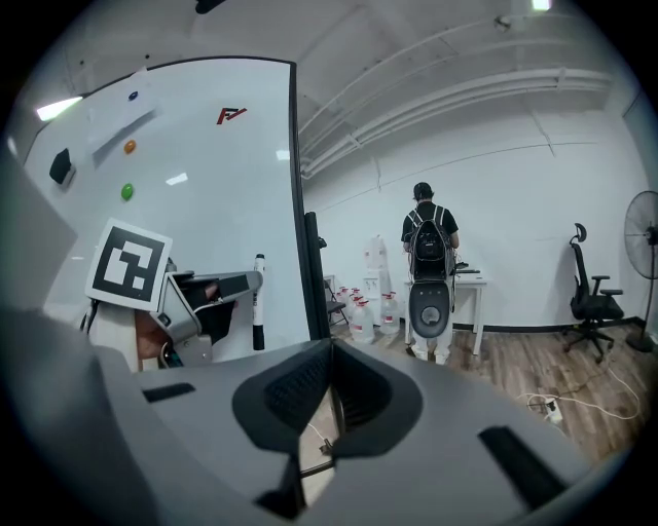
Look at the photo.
(1) Figure out whether the person @ 423,192 or pixel 333,143 is nearer the camera.
Solution: The person @ 423,192
(2) So how far is the person @ 423,192 from pixel 238,144?
Solution: 1.48 metres
(3) the depth at pixel 462,354?
Solution: 1.19 metres
(4) Which one is closer up, pixel 423,314 or pixel 238,144?
Solution: Pixel 238,144
(5) How far does pixel 393,148 lie from the point of view of this shot?
Solution: 2.10 metres
(6) Which is closer to where the photo was taken from, pixel 319,240 or pixel 467,293?
Solution: Pixel 319,240
(7) How far is pixel 423,314 located from pixel 462,354?
Solution: 0.82 metres
(8) How far is it from pixel 467,293 over to pixel 319,240?
Solution: 2.21 metres
